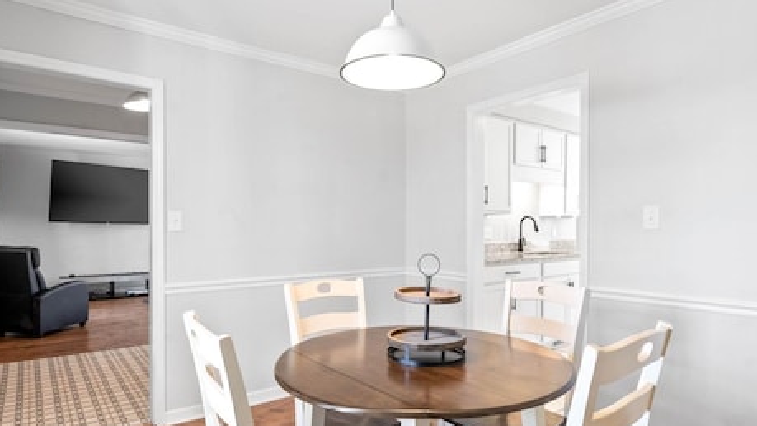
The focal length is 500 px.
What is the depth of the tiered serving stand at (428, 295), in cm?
162.8
